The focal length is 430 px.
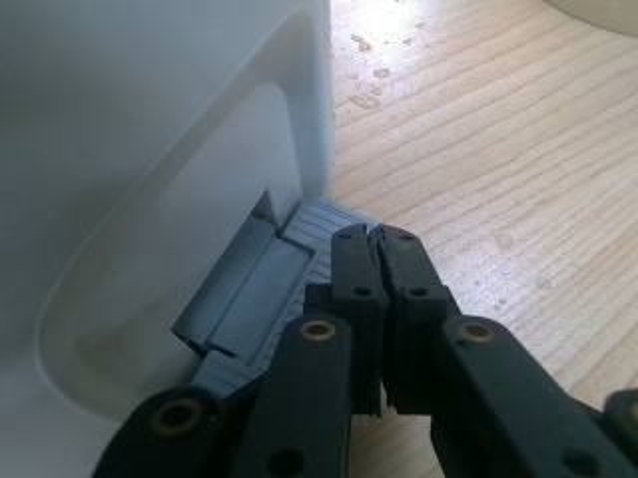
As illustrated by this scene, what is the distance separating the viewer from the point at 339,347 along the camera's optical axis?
0.07 m

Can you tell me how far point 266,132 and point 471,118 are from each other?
0.10m

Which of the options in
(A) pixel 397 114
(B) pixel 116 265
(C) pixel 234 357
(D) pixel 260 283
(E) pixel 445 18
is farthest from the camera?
(E) pixel 445 18

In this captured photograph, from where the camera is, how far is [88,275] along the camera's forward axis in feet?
0.21

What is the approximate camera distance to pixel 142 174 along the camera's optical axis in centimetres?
6.5

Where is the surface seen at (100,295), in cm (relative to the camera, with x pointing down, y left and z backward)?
(0.9, 3.5, -7.0)

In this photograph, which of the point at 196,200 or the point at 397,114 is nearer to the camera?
the point at 196,200

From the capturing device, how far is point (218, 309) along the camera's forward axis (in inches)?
4.42

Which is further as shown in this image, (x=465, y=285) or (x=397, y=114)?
(x=397, y=114)

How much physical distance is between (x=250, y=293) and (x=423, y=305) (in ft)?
0.17

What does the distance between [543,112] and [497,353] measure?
0.428ft

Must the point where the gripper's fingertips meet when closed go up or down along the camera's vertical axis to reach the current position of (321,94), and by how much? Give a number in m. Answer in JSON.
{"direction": "up", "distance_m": 0.041}

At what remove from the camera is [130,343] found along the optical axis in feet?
0.27

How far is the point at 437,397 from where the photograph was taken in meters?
0.07

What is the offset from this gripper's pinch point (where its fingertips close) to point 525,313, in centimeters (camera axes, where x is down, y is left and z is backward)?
(1.4, -4.7, -0.8)

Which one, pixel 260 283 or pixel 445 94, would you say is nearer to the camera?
pixel 260 283

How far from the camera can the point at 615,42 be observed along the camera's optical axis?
17.8 centimetres

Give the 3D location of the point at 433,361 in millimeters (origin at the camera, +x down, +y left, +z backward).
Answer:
(21, -20, -74)

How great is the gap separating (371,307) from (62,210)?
0.05 metres

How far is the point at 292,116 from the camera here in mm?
101

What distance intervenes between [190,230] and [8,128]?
0.04m

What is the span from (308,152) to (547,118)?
0.10 meters

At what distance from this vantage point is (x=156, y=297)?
8.5cm

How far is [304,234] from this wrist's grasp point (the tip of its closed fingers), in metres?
0.02

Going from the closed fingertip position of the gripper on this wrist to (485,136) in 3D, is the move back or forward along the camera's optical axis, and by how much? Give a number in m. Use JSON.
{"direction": "forward", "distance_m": 0.043}

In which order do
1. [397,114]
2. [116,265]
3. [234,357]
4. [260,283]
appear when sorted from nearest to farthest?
[116,265] < [234,357] < [260,283] < [397,114]

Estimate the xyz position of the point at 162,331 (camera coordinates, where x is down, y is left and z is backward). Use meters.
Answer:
(0.017, 0.028, -0.079)
